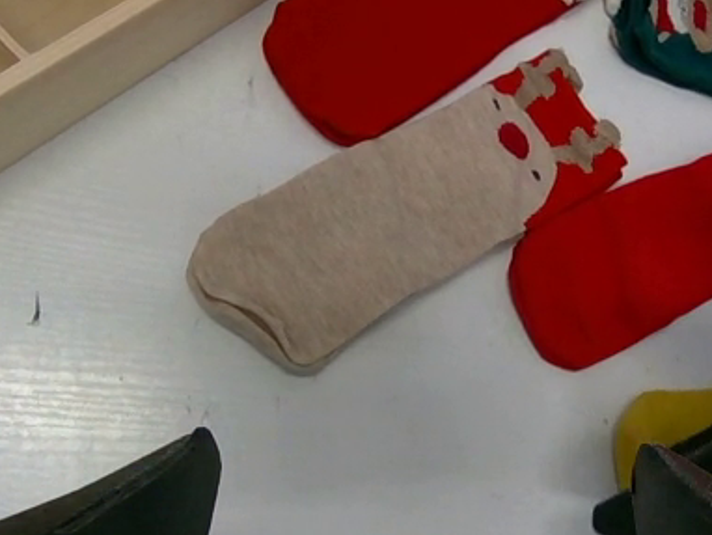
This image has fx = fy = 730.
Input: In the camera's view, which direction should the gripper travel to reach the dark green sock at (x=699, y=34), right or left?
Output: right
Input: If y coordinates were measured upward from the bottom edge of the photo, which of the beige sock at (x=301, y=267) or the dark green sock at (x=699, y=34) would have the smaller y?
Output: the beige sock
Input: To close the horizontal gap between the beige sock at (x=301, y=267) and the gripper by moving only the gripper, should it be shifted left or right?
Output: left
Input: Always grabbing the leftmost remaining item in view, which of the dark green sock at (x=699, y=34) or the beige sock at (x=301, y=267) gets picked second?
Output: the dark green sock
